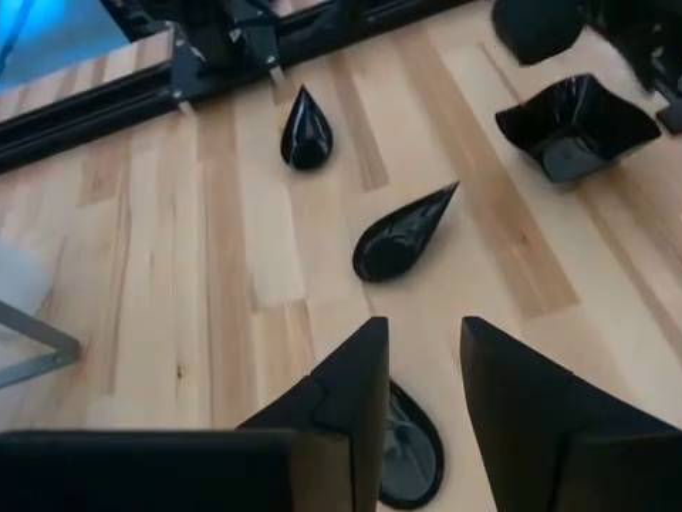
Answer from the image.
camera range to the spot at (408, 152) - 39.7 centimeters.
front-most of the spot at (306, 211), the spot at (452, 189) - The spot at (452, 189).
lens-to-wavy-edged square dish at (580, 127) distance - 32.2 centimeters.
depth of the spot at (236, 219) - 41.3 centimeters.
